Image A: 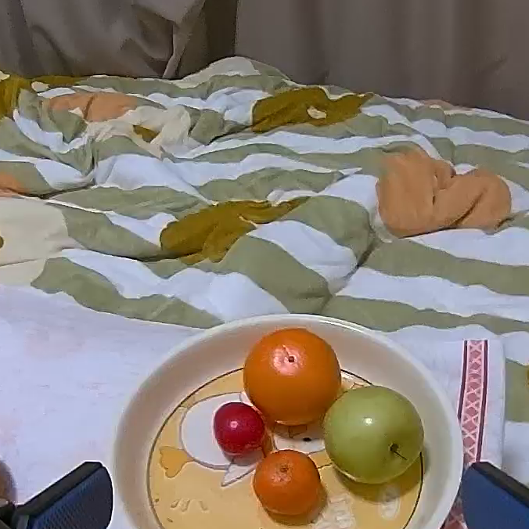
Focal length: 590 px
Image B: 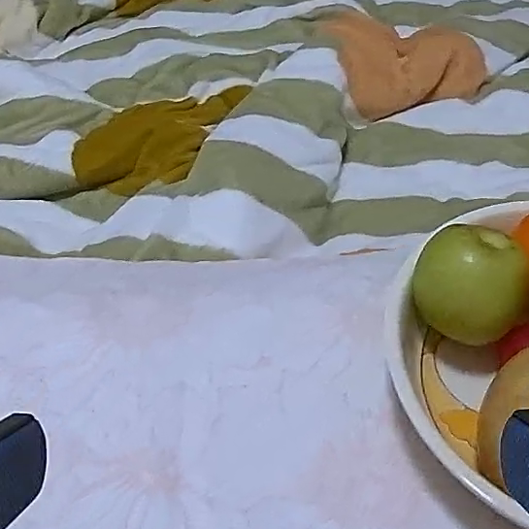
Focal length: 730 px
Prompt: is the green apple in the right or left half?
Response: right

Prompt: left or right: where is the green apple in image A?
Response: right

